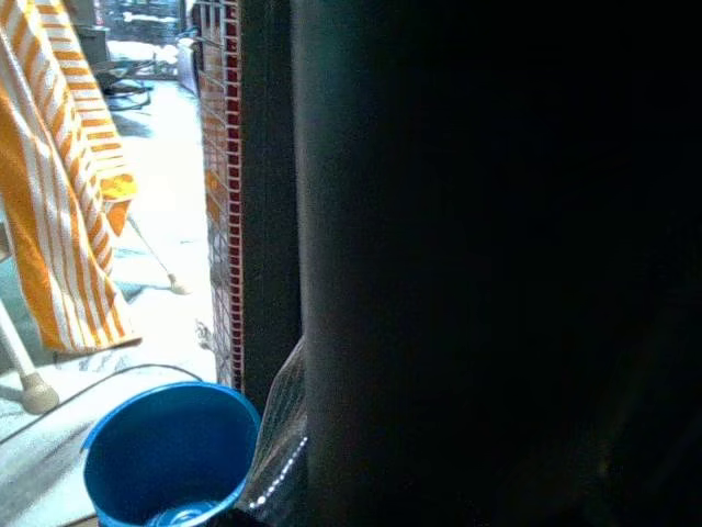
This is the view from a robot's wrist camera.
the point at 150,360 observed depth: 115 cm
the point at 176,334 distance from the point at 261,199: 74 cm
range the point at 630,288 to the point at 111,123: 128 cm
